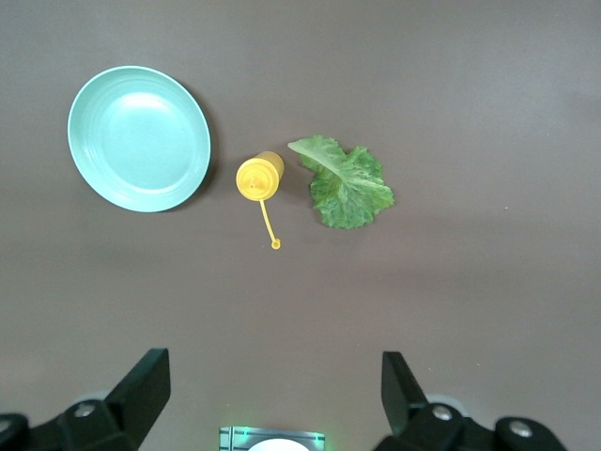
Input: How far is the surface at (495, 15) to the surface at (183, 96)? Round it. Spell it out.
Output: forty-three centimetres
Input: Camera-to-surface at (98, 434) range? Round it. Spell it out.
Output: nine centimetres
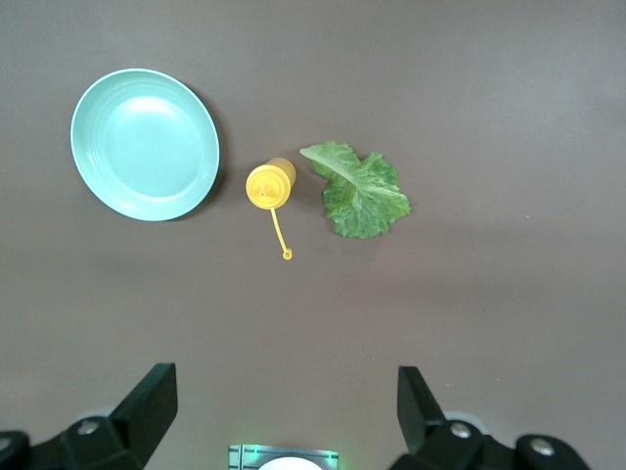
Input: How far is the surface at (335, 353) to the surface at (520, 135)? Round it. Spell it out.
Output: forty-three centimetres
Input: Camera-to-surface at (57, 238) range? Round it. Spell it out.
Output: fifty-seven centimetres
